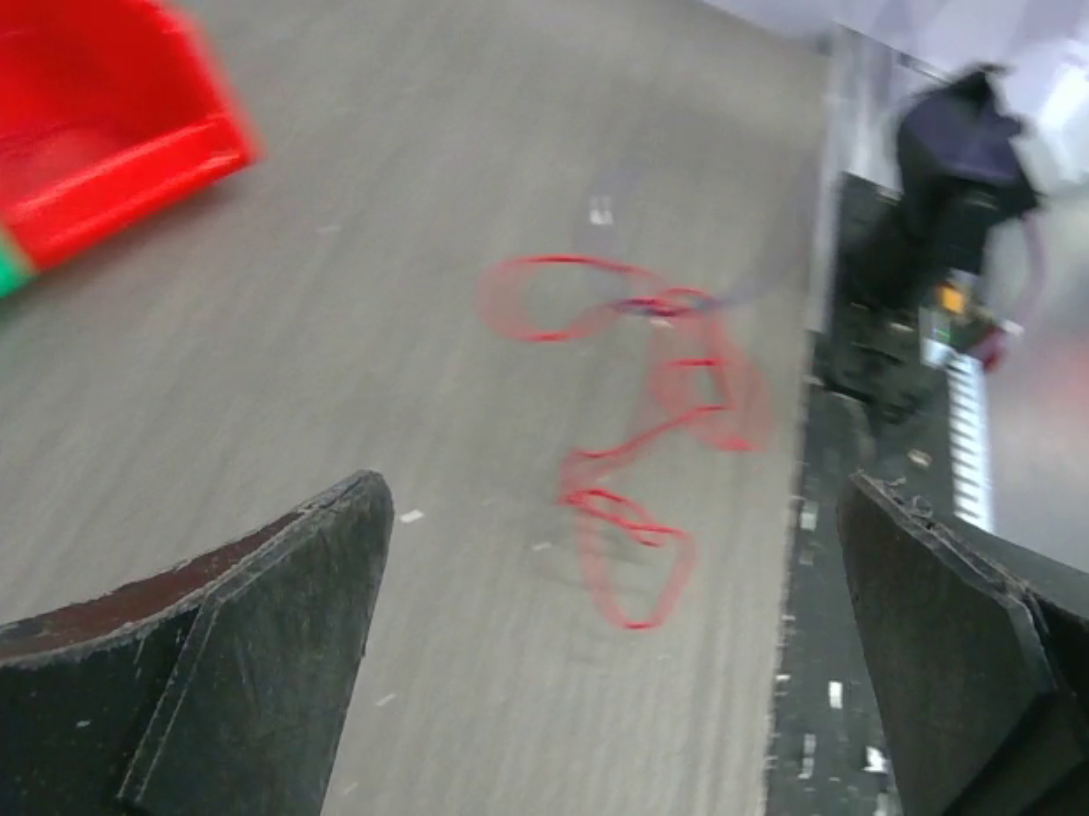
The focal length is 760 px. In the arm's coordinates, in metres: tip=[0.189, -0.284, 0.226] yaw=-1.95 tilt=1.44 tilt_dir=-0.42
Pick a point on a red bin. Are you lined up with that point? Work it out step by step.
Red bin: pixel (57, 85)
Going straight down, the gripper lands at: (489, 697)
Gap right in the image ≈ -0.265 m
Gap up in the image ≈ 0.295 m
Image right, in the arm's axes = (cos(yaw), sin(yaw)) = (cos(-1.95), sin(-1.95)) = (-0.370, -0.929)
Image up, in the arm's axes = (-sin(yaw), cos(yaw)) = (0.929, -0.370)
Move = gap right × image right + gap up × image up = -0.265 × (-0.370, -0.929) + 0.295 × (0.929, -0.370) = (0.372, 0.137) m
Goal = tip + move = (0.189, -0.284) + (0.372, 0.137) = (0.561, -0.147) m
Length of the move = √(0.372² + 0.137²) = 0.396 m
Lined up (within 0.02 m)? 0.396 ≥ 0.02, so no
